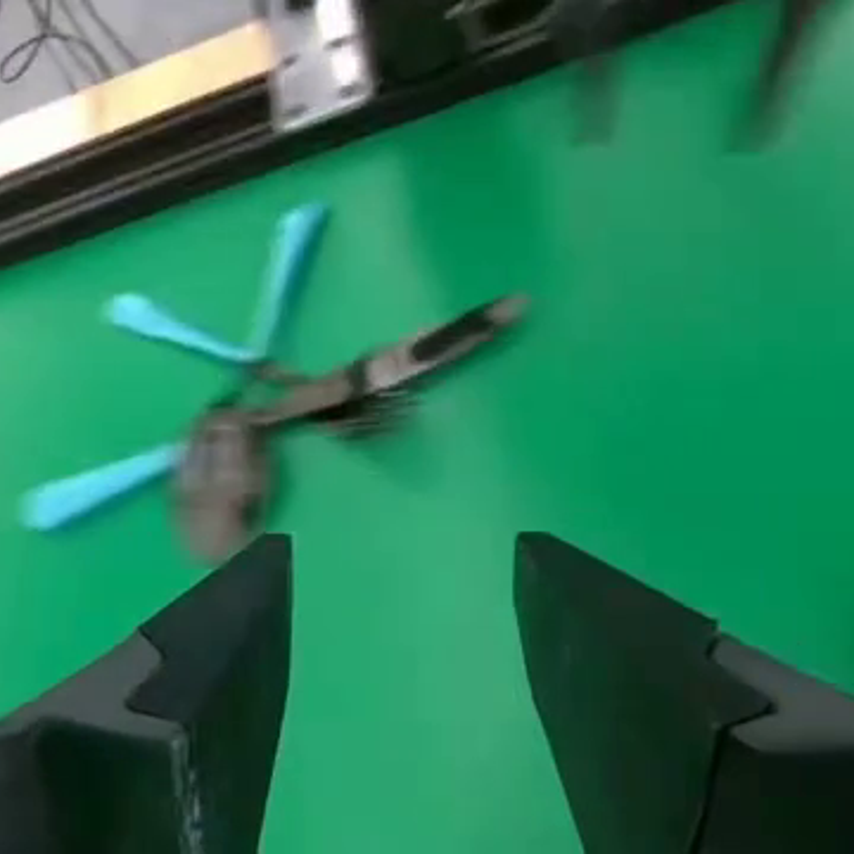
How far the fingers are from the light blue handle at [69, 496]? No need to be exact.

26 cm

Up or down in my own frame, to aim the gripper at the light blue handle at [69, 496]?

down

